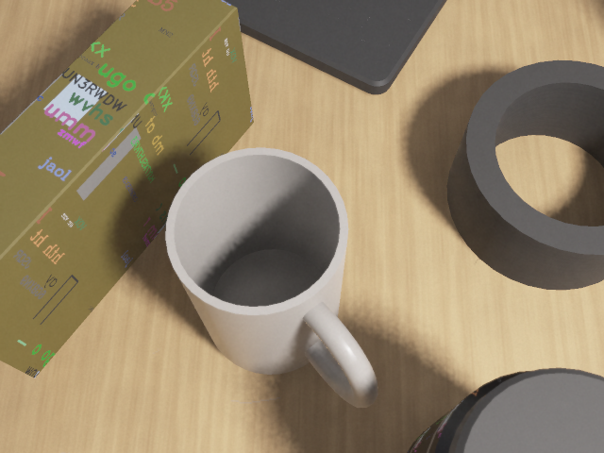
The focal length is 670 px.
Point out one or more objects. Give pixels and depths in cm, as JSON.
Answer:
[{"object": "mug", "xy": [267, 258], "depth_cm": 33.6}]

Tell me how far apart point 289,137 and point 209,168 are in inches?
4.97

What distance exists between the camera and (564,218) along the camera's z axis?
347 mm

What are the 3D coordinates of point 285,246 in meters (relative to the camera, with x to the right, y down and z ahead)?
(-0.008, 0.010, 0.332)

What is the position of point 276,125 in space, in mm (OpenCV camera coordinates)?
(-14, -56, 372)

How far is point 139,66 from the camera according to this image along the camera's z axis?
0.906ft

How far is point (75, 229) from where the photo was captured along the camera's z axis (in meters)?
0.276

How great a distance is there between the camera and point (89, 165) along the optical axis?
0.259m

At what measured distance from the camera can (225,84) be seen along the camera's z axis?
0.318 meters

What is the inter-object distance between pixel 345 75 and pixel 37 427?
0.239m

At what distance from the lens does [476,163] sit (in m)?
0.306

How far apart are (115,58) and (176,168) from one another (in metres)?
0.064

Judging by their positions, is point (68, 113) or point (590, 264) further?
point (590, 264)

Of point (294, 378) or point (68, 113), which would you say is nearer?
point (68, 113)

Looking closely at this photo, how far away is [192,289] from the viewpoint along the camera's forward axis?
0.753 ft

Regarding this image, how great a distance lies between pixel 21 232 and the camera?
0.809 ft

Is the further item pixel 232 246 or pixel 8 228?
pixel 232 246

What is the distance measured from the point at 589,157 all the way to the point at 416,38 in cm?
11.5
